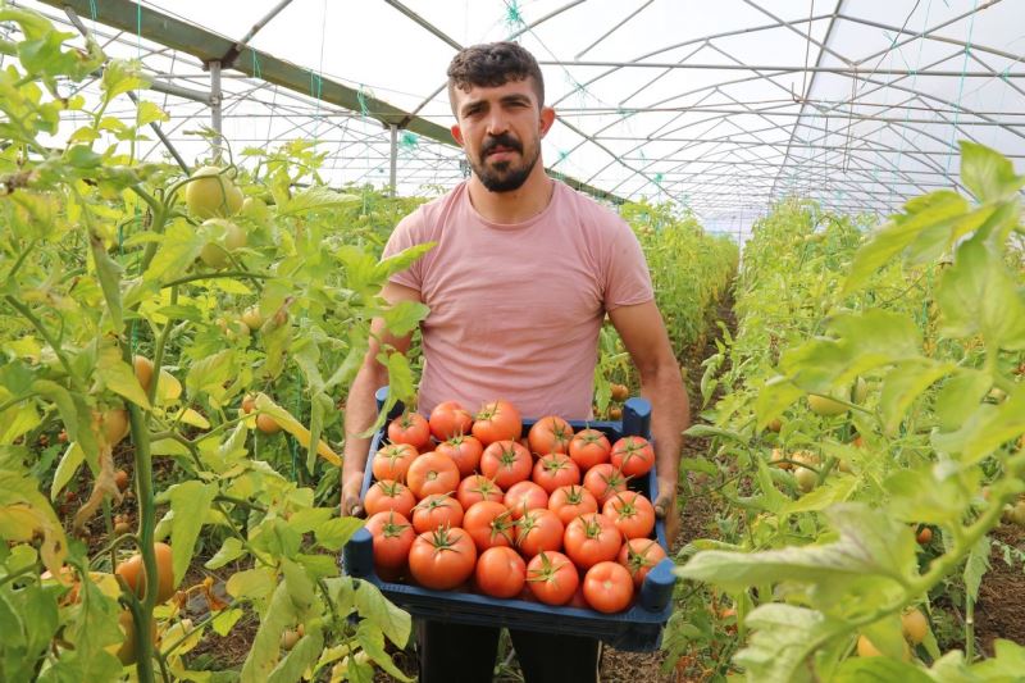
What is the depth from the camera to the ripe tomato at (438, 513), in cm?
136.8
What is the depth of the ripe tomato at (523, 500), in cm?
144.3
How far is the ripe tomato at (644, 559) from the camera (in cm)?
129.4
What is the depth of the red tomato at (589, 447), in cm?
158.2
